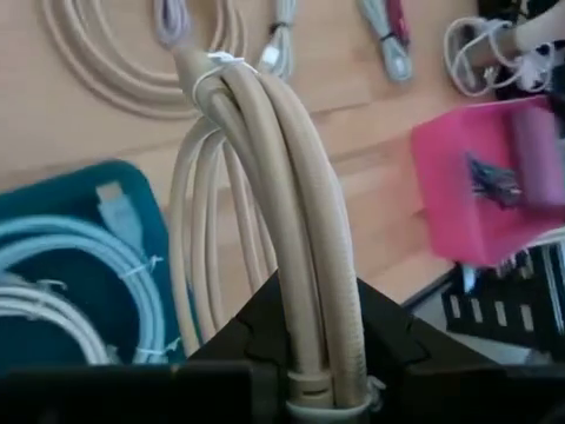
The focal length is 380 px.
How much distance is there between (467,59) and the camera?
529 millimetres

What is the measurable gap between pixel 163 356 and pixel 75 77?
20.0 centimetres

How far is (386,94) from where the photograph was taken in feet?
1.49

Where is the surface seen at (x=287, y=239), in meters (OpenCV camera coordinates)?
(0.001, 0.005, 0.073)

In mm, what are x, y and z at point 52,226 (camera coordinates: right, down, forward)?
(-129, 8, 210)

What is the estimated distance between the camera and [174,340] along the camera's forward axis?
241 millimetres

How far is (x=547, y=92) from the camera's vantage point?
56.1cm

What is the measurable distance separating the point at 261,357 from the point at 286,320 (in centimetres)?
1.3

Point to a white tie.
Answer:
[210,78]

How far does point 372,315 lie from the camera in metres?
0.08

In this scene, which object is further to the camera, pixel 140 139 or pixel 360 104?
pixel 360 104

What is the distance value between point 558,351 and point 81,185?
0.78m

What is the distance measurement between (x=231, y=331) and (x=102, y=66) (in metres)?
0.27

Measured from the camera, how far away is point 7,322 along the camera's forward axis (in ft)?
0.71

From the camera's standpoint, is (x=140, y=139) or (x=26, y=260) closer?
(x=26, y=260)

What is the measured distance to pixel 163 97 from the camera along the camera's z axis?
29.8cm

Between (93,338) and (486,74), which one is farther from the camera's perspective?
(486,74)

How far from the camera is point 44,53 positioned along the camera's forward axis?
253mm

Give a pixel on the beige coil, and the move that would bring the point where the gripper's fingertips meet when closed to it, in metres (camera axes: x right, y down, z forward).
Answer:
[310, 277], offset (-0.003, -0.008, -0.037)
